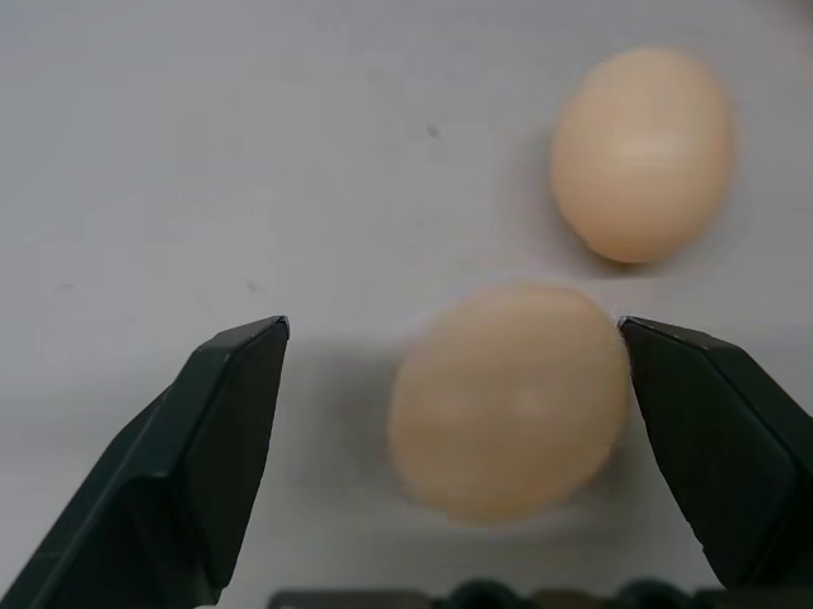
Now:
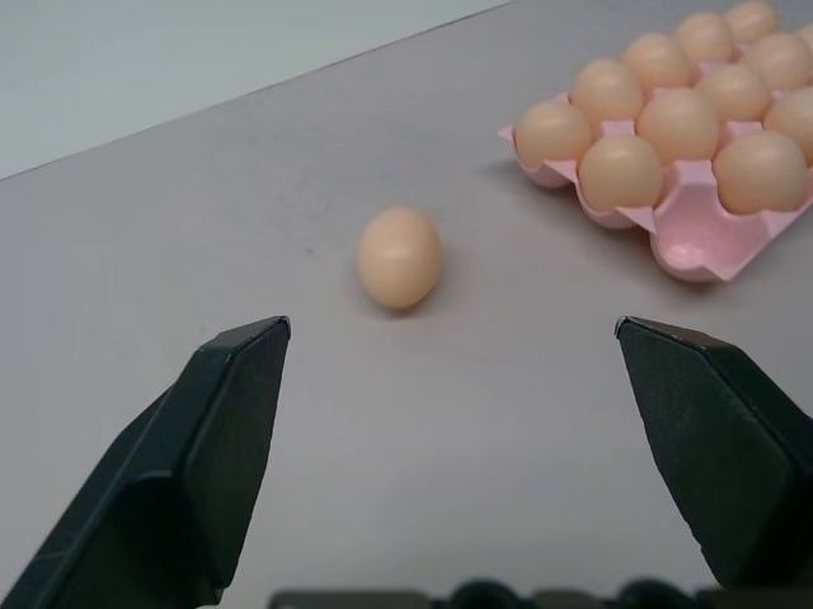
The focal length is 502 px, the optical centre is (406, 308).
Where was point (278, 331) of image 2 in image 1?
on the gripper
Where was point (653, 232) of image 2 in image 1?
out of view
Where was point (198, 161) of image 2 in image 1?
out of view
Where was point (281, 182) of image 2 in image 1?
out of view
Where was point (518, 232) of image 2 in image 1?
out of view
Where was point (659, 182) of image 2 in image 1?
out of view
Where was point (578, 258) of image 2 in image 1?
out of view
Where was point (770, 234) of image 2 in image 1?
out of view
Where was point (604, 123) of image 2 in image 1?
out of view
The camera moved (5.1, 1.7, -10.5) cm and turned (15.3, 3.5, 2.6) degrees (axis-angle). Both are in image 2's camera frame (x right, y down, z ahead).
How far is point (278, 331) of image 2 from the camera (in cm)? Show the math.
Match in image 1: it moves with the camera, so can't triangulate
Depth: about 9.6 cm
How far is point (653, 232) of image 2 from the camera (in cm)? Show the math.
Match in image 1: out of view, so can't triangulate
Depth: about 21.2 cm
